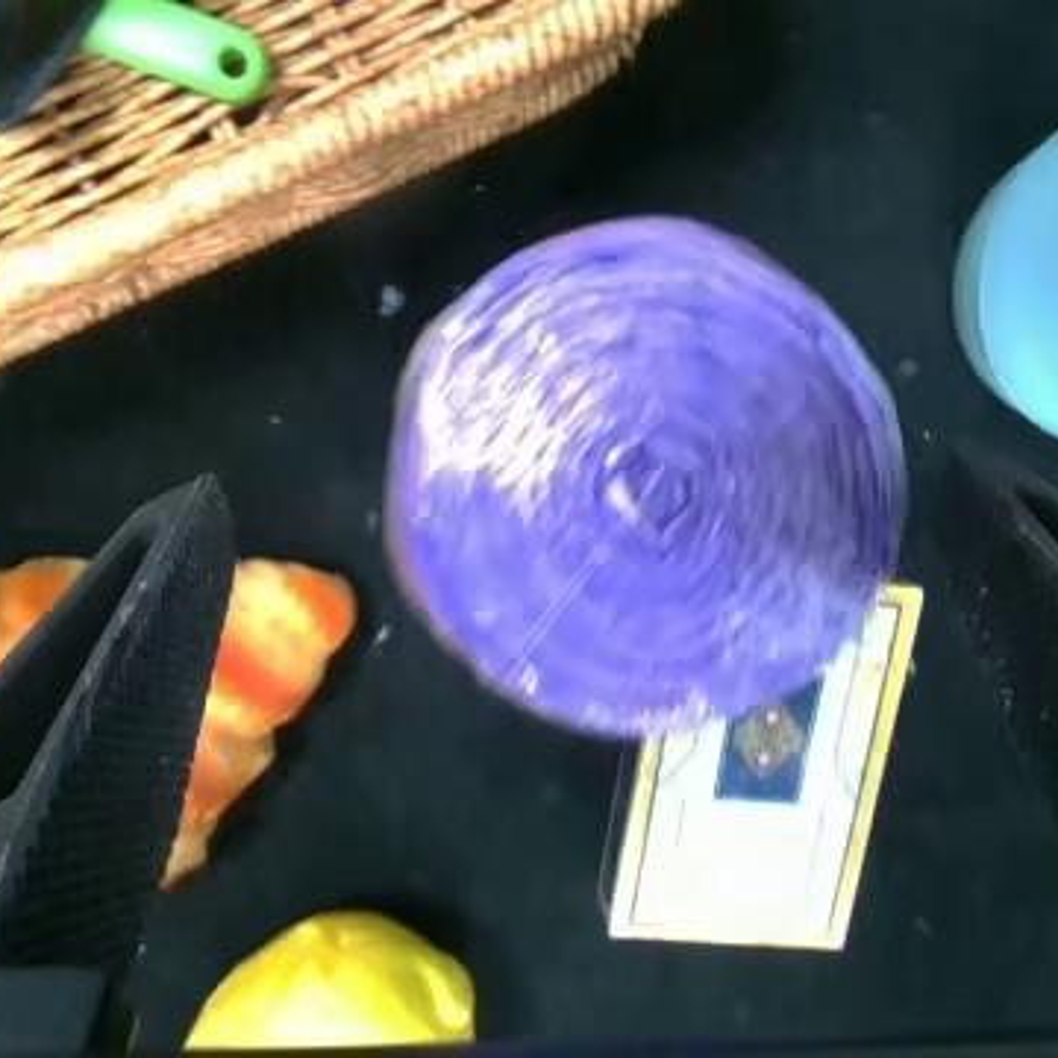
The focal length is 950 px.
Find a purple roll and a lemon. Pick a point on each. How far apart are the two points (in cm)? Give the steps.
Purple roll: pixel (650, 489), depth: about 11.0 cm
Lemon: pixel (342, 985), depth: about 20.7 cm
Gap in the image plane: about 11.7 cm
Depth gap = 20.7 - 11.0 = 9.7 cm
Straight-line distance = sqrt(gap in the image plane^2 + depth gap^2) = sqrt(11.7^2 + 9.7^2) = 15.2 cm
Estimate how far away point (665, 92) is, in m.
0.213
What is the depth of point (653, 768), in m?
0.227
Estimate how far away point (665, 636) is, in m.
0.115
